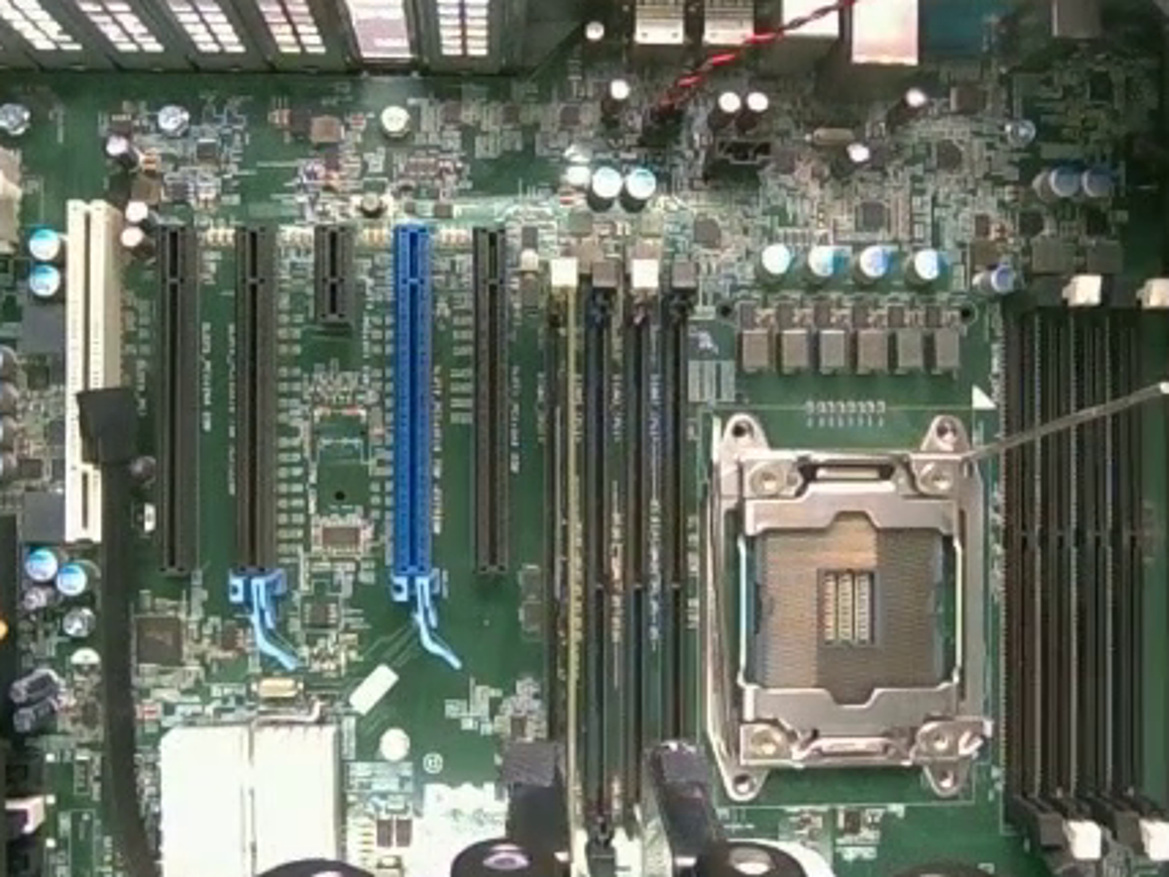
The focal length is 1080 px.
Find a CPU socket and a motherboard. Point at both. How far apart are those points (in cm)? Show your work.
CPU socket: pixel (845, 558), depth ≈ 28.7 cm
Motherboard: pixel (572, 394), depth ≈ 28.5 cm
Gap across the image ≈ 8.5 cm
Depth gap = 28.7 − 28.5 = 0.2 cm
Straight-line distance = √(gap across the image² + depth gap²) = √(8.5² + 0.2²) = 8.5 cm
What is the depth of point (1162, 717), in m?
0.29
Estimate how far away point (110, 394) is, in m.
0.26
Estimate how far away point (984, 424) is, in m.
0.29
